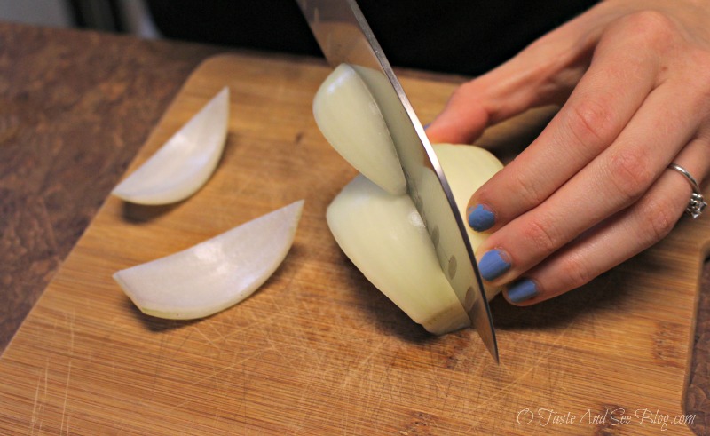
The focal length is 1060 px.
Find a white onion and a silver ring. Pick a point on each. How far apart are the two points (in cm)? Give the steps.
White onion: at (388, 202), depth ≈ 35.9 cm
Silver ring: at (694, 196), depth ≈ 35.7 cm
Offset across the image ≈ 10.3 cm
Depth offset = 35.9 − 35.7 = 0.2 cm
Straight-line distance = √(offset across the image² + depth offset²) = √(10.3² + 0.2²) = 10.3 cm
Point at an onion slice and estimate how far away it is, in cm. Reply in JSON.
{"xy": [213, 269], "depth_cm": 38.0}
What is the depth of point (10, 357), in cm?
36.2
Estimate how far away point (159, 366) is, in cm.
35.7
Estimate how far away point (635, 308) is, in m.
0.360
